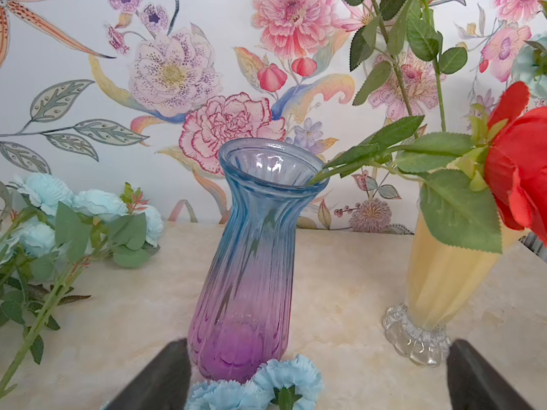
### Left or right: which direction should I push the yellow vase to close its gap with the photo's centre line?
left

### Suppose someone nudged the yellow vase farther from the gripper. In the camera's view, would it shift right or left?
right

